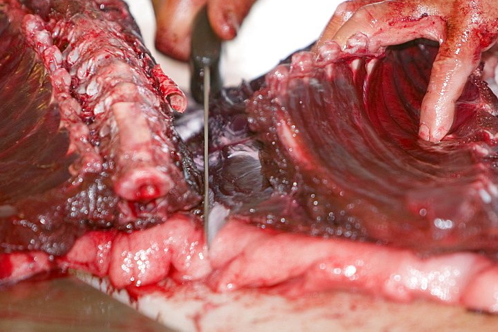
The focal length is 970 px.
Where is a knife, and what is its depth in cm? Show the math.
Location: (204, 82)
Edges: (202, 7), (206, 242)
Span in pixels = √((206 - 202)² + (242 - 7)²) = 235 px
Actual span ≈ 21.8 cm
Depth = focal length · actual span / span in pixels = 970 · 21.8 / 235 = 90.0 cm
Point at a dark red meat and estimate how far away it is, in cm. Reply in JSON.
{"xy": [380, 162], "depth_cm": 71.2}
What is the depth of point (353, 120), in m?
0.746
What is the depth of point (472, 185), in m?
0.669
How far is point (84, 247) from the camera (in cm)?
72.6
